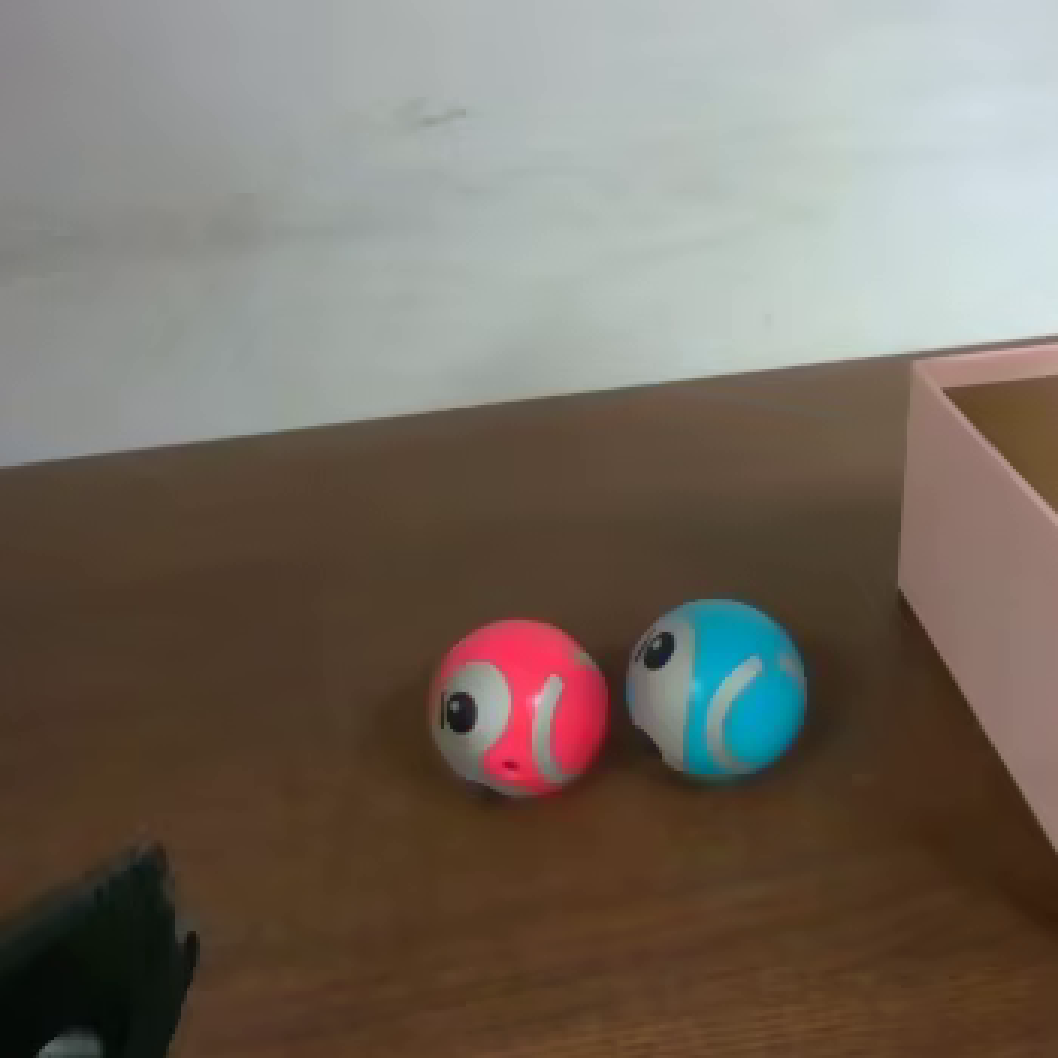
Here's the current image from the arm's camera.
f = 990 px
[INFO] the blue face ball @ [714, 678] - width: 2in.
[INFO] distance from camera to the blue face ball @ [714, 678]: 12in.
